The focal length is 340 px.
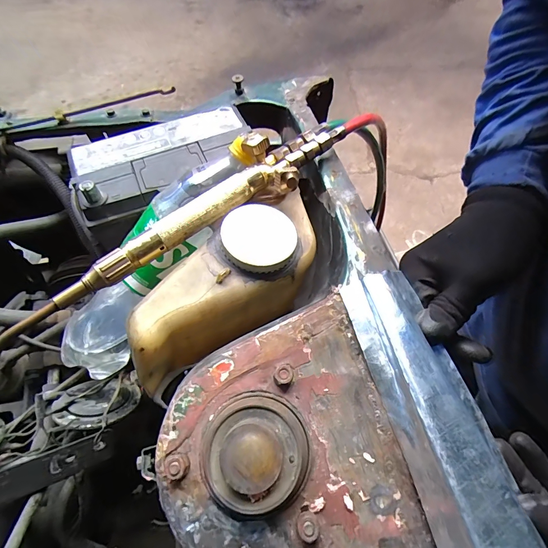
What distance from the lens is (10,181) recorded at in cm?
54.3

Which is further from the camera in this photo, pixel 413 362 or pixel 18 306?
pixel 18 306

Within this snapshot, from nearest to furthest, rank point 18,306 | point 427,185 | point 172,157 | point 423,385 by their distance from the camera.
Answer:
point 423,385 < point 172,157 < point 18,306 < point 427,185

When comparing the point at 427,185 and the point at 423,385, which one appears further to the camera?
the point at 427,185

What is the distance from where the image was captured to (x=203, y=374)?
26.5cm

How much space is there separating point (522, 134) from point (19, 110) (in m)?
2.73

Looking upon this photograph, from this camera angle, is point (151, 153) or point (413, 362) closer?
point (413, 362)

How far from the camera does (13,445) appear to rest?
369mm

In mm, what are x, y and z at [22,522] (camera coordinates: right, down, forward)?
(-231, 228, 311)

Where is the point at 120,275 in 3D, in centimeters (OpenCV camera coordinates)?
(-13.2, 0.2, 29.2)

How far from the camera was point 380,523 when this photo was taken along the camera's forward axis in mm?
230

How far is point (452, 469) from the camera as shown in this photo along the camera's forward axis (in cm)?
21.2

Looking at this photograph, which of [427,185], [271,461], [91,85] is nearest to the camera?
[271,461]

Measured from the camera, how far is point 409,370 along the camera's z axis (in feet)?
0.80

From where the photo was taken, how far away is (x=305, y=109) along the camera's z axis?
0.45 m

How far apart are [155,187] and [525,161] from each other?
37.0 cm

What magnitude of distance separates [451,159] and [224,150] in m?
2.11

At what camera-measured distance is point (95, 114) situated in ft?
1.59

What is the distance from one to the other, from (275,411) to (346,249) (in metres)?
0.16

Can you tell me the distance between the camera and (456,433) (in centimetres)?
22.3

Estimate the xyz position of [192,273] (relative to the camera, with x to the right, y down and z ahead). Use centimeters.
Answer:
(-7.1, 0.0, 29.6)

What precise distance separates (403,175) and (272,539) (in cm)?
203.7

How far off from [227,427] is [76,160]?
37.6cm
